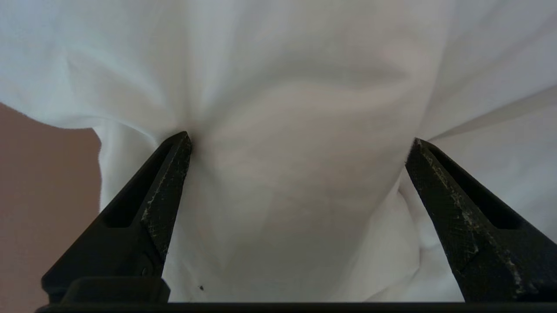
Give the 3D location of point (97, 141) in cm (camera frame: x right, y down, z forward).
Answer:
(-10.4, -0.9, 15.9)

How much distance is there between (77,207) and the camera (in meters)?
0.167

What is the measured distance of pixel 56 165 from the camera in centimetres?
16.0

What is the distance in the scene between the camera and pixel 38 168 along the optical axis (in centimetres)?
15.9

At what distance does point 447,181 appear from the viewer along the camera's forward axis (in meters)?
0.092

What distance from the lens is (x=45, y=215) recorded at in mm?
166

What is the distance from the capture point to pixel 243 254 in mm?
131

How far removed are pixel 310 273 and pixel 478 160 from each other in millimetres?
100

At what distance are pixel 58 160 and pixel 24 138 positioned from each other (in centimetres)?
2.0

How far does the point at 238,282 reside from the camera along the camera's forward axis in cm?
13.4

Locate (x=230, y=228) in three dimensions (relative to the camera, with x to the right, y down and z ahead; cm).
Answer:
(-2.3, 3.2, 12.7)

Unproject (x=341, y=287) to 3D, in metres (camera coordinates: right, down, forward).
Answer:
(0.033, 0.068, 0.147)

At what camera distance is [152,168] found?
3.79 inches

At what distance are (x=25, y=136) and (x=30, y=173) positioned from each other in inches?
0.85

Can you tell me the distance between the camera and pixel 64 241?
17.2 cm
